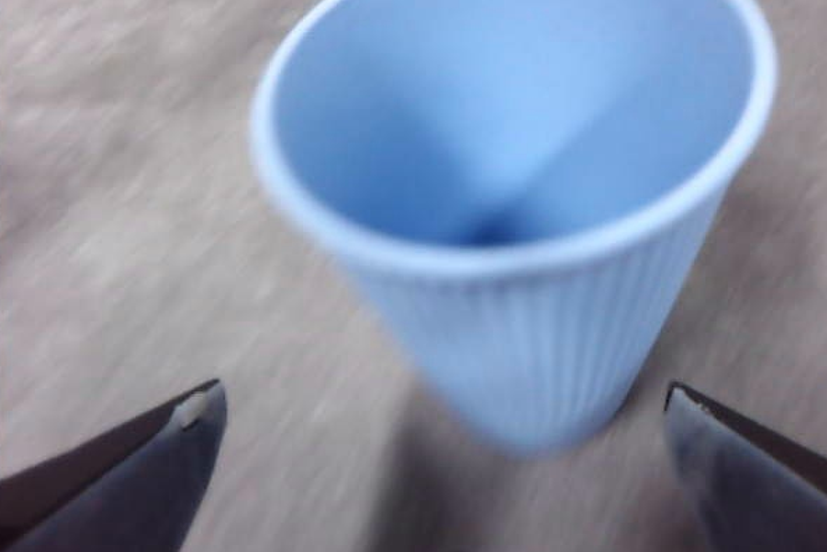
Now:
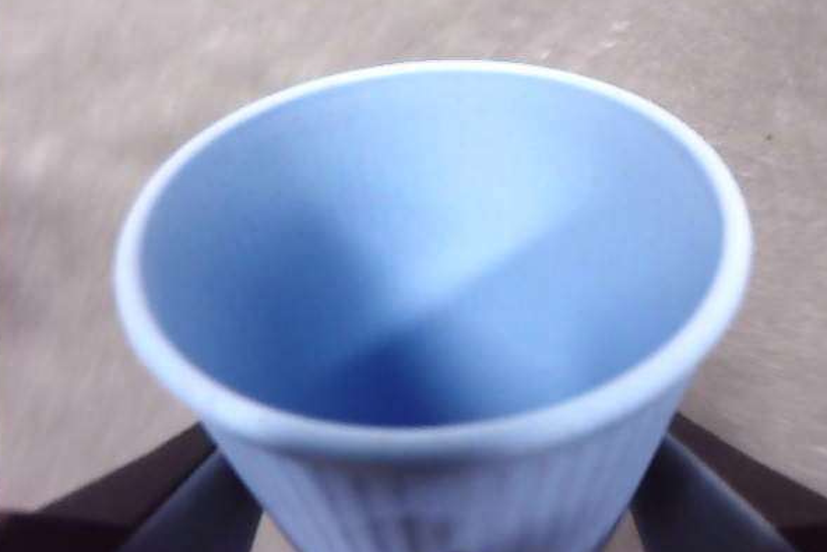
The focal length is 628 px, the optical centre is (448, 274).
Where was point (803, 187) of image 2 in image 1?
out of view
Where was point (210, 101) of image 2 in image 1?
[151, 17]
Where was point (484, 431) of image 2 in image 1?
moved
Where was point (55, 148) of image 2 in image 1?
[1, 98]
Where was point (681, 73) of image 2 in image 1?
out of view
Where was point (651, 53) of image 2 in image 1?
out of view
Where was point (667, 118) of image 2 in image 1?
moved
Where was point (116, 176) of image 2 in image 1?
[62, 114]
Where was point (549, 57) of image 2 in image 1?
out of view
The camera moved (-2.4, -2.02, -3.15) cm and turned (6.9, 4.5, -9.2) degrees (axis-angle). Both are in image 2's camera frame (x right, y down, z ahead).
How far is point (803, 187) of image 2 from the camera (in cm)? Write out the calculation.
In image 1: out of view, so can't triangulate
Estimated depth ~ 31.7 cm
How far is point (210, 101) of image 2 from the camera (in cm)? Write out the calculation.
In image 1: (151, 17)
Lens distortion: small
With the camera's turn undone = (151, 17) rotated by (-6.9, -4.5, 9.2) degrees = (143, 47)
Disparity in x = 143 - 210 = -67 px
Pixels from centre = 143 - 448 = -305 px
Depth = (focal length * move right - pixels from centre * move ahead) / disparity = (628 * (-2.4) - (-305) * (-3.15)) / (-67) = (-1507.2 - 960.75) / (-67) = -2467.95 / (-67) = 36.8 cm
